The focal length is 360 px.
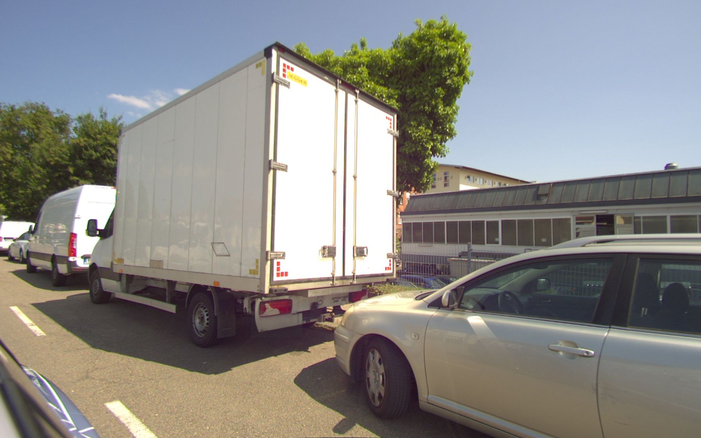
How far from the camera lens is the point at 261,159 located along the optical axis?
373cm

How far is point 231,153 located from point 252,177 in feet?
1.57

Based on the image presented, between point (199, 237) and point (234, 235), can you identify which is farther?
point (199, 237)

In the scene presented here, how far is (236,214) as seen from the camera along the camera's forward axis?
393cm

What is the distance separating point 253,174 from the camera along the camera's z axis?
3783 millimetres

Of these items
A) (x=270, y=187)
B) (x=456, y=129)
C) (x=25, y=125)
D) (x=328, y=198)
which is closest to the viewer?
(x=270, y=187)

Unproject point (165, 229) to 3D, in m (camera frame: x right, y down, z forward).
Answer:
(-2.44, 0.15, 4.97)

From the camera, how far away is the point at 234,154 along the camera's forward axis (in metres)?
4.01

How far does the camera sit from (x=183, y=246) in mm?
4635

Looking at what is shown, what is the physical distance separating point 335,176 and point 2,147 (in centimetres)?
4116

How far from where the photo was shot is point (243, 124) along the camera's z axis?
3.94 metres

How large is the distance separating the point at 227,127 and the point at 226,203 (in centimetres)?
85

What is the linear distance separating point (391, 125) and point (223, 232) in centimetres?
283

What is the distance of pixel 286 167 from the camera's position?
12.3 ft

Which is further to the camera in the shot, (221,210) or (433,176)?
(433,176)

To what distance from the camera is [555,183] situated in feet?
88.1

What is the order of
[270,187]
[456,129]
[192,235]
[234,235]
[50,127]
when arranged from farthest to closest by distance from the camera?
[50,127]
[456,129]
[192,235]
[234,235]
[270,187]

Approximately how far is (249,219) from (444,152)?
554 cm

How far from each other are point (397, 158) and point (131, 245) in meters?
4.36

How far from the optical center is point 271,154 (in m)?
3.64

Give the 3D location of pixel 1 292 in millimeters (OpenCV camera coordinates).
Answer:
(-7292, 1544, 7737)

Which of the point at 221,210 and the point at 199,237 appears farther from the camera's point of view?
the point at 199,237

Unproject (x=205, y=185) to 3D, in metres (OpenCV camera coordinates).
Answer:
(-1.68, -0.37, 4.39)
